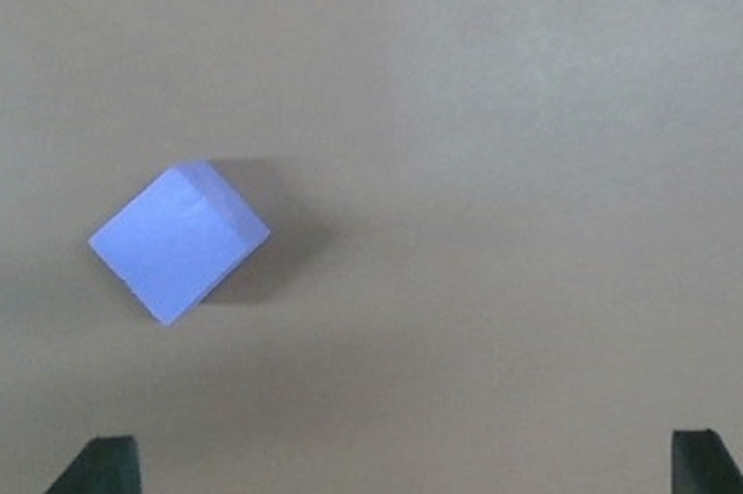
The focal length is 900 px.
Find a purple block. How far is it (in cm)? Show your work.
Location: (187, 229)
Edge pixels: (127, 286), (231, 190)
Size in the image = √((231 − 127)² + (286 − 190)²) = 142 px
Physical size ≈ 7.2 cm
Distance = focal length × physical size ÷ size in the image = 900 × 7.2 ÷ 142 = 45.6 cm
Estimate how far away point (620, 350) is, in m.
0.520
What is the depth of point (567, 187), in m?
0.520
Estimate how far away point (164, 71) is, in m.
0.513
